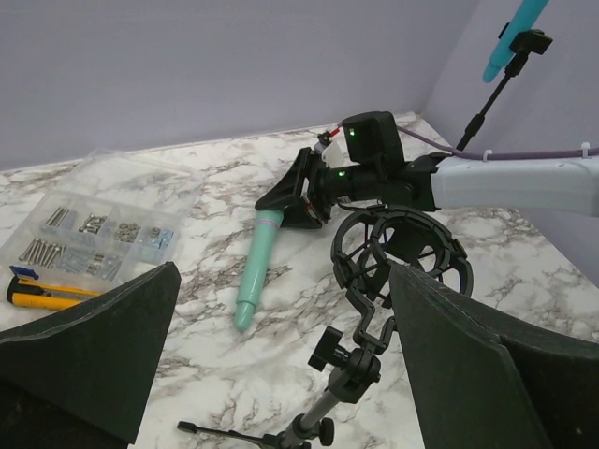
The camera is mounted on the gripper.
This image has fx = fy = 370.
Q1. Which side edge of the image does the teal microphone manage to be nearer to than the empty round shock mount, left or right?
a: left
b: right
A1. a

Q2. If the arm picks up objects in order from the right of the image to the left, which does it grab first, the teal microphone or the empty round shock mount?
a: the teal microphone
b: the empty round shock mount
A2. b

Q3. If the empty round shock mount and the teal microphone were lined up directly in front of the lens without changing how far each is from it, which would stay fully visible, the teal microphone or the empty round shock mount?
a: the empty round shock mount
b: the teal microphone
A3. a

